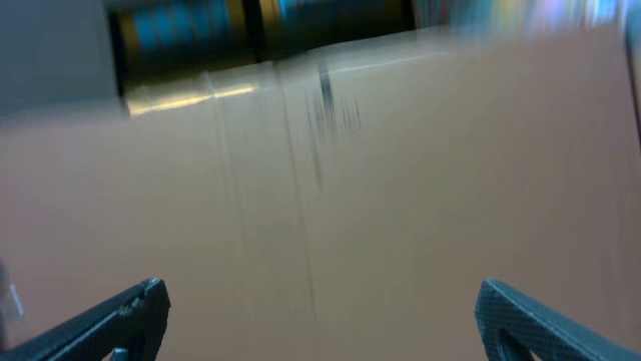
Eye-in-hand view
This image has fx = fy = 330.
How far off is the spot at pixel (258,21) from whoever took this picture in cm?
195.2 centimeters

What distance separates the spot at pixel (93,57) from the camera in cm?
186.1 centimeters

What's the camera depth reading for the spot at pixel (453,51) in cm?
65.5 centimeters

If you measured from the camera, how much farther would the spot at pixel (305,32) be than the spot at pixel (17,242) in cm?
114.6 centimeters

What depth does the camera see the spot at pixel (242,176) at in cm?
68.8 centimeters

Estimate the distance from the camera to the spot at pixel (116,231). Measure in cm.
71.6 centimeters

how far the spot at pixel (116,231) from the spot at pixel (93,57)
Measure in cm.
164.4 centimeters

